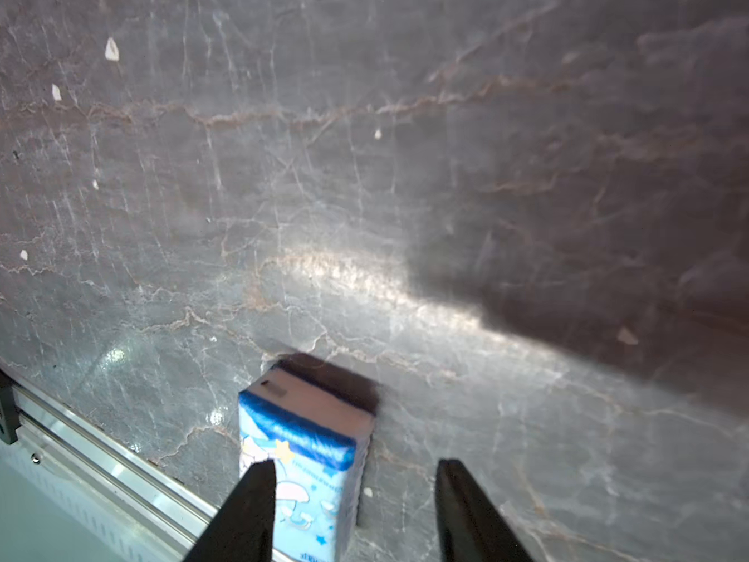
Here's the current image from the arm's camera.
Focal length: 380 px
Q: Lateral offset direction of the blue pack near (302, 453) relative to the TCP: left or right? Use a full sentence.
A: To reach the blue pack near (302, 453), the hand has to go left.
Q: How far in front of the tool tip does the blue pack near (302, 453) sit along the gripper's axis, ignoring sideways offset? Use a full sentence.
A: For the fingertips to be even with the blue pack near (302, 453), the arm must advance 3.8 centimeters.
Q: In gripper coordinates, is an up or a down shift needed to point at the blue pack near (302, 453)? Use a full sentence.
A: In the tool frame, the vertical direction toward the blue pack near (302, 453) is down.
